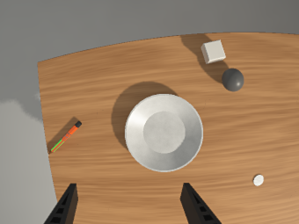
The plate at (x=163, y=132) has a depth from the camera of 38.8 cm.
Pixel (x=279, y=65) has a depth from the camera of 36.0 cm.
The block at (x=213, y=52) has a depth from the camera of 34.1 cm.
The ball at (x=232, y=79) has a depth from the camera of 33.3 cm.
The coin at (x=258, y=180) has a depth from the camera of 37.5 cm.
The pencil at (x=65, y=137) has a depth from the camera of 40.3 cm.
